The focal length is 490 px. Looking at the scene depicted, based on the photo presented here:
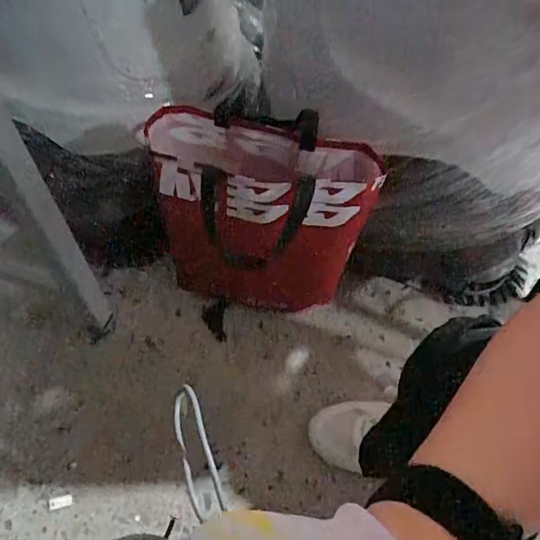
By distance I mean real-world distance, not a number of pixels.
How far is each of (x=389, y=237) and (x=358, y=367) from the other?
224 millimetres

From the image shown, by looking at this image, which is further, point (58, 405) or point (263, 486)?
point (58, 405)

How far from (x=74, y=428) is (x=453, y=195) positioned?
0.700m

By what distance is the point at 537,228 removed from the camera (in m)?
0.925

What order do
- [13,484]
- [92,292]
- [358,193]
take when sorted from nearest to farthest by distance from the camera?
[358,193]
[13,484]
[92,292]

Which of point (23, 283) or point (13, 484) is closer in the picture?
point (13, 484)

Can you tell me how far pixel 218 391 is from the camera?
0.822m

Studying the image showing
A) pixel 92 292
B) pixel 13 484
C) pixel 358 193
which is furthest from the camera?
pixel 92 292

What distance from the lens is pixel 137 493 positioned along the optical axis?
0.738m

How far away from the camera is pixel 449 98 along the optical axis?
0.601 metres

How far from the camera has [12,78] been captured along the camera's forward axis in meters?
0.716

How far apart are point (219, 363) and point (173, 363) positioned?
3.26 inches

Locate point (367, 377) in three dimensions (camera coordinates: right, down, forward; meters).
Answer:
(0.163, 0.180, 0.826)

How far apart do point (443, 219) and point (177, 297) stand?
473 mm

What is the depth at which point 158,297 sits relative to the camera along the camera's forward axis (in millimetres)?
894

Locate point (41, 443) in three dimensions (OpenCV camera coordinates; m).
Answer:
(-0.367, 0.279, 0.795)

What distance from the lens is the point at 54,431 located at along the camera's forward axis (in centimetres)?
80.5

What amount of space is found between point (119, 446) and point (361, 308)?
0.471m

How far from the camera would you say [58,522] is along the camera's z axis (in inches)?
28.53

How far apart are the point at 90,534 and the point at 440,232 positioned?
698mm

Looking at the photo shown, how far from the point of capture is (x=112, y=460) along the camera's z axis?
2.556 ft

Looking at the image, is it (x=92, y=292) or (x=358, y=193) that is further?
(x=92, y=292)

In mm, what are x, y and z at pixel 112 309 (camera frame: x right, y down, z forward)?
(-280, 70, 883)
